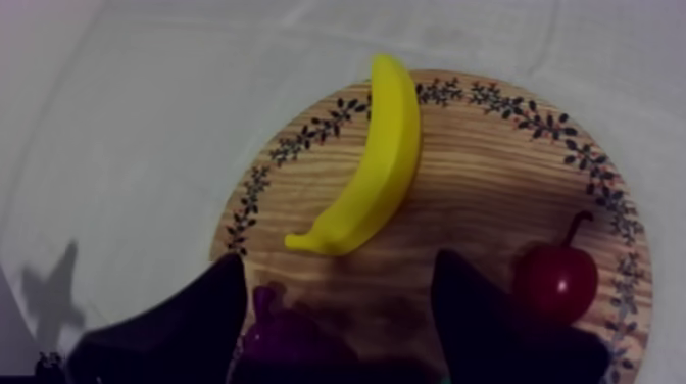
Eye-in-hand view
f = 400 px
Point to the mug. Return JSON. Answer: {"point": null}
Point to a small red fruit, then give the depth in inches. Return JSON. Answer: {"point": [556, 280], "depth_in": 6.9}
Depth of the surface at <370, 17> from the viewer (inches)? Return JSON. Answer: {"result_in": 12.3}
Find a round wooden board. Give the pixel, then the depth in inches. Return JSON. Answer: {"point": [481, 174], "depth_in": 9.3}
Any idea how far the surface at <492, 258> is from the yellow banana located at <373, 174> (inches)? Return JSON. Answer: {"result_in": 3.4}
